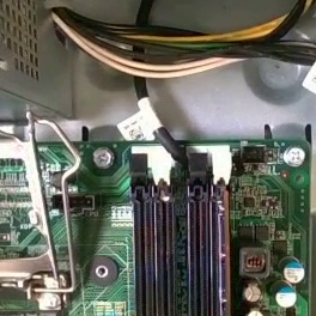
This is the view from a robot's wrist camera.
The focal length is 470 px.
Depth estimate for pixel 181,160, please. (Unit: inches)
6.6 inches.
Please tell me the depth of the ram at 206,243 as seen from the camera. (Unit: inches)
6.3 inches.
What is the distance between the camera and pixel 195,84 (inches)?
7.4 inches.
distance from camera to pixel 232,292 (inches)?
6.6 inches.
